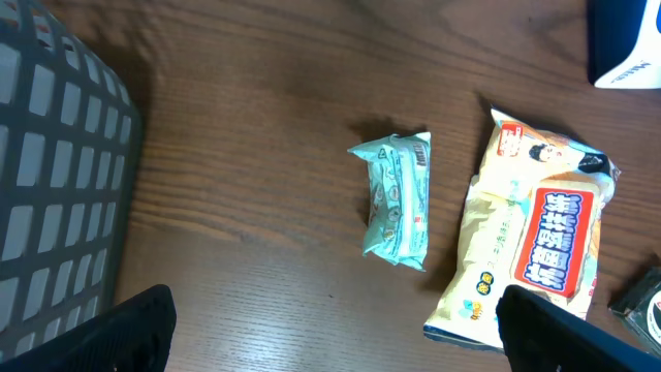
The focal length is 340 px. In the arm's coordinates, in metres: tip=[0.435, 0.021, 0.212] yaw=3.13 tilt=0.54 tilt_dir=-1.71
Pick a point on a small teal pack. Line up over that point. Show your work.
Small teal pack: pixel (396, 155)
Going straight down, the gripper lands at: (313, 241)
Error right in the picture ≈ 0.066 m
Error up in the picture ≈ 0.075 m
Picture right, in the arm's axes = (cos(yaw), sin(yaw)) = (cos(3.13), sin(3.13)) = (-1.000, 0.012)
Picture up, in the arm's axes = (-sin(yaw), cos(yaw)) = (-0.012, -1.000)
Move = error right × picture right + error up × picture up = 0.066 × (-1.000, 0.012) + 0.075 × (-0.012, -1.000) = (-0.067, -0.074) m
Target = tip + move = (0.435, 0.021) + (-0.067, -0.074) = (0.368, -0.053) m
Distance to move = √((-0.067)² + (-0.074)²) = 0.100 m
Lined up already (within 0.02 m)? 0.100 ≥ 0.02, so no
